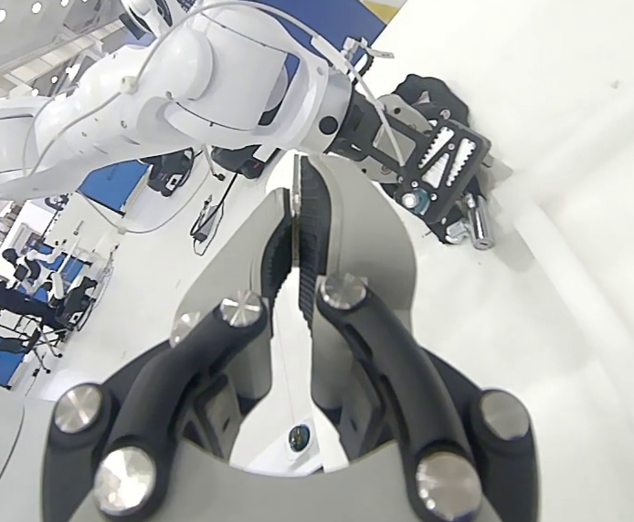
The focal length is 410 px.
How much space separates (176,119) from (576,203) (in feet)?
1.084

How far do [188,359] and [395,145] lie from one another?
0.266m

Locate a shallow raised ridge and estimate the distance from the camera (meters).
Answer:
[584,272], 0.311 meters

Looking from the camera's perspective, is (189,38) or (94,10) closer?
(189,38)

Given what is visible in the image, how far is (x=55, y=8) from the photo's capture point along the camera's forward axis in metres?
4.947

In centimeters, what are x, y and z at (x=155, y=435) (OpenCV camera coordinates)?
(-2.5, 2.5, 6.8)

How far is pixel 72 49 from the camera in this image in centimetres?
506.6

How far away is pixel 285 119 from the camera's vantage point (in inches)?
12.75

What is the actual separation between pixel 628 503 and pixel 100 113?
0.436m

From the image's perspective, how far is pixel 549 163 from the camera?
0.367m

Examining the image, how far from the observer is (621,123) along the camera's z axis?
32.6 centimetres

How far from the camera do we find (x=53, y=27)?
5023 millimetres

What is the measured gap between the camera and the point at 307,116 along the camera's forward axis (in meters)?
0.313

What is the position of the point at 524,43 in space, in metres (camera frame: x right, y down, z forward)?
(0.243, -0.255, 0.440)

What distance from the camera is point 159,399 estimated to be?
72 mm

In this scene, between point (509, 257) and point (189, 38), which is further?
point (509, 257)

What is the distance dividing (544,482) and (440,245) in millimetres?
204
